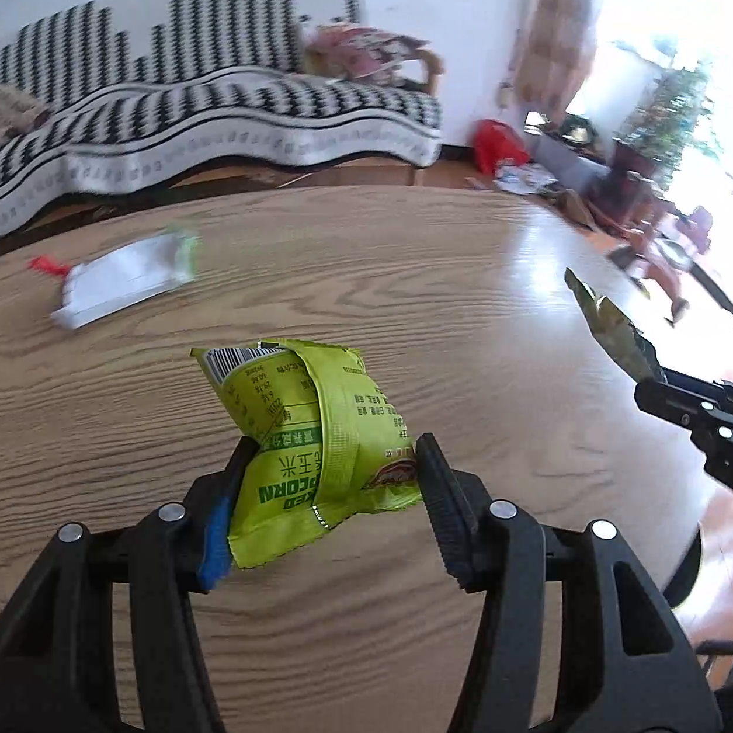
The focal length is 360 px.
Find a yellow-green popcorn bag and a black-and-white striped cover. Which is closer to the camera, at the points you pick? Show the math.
Yellow-green popcorn bag: at (333, 457), depth: about 9.3 cm
Black-and-white striped cover: at (214, 90), depth: about 71.5 cm
Depths: 9.3 < 71.5
Answer: yellow-green popcorn bag
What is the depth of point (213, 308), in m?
0.266
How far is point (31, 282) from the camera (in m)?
0.266
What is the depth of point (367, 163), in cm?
96.8
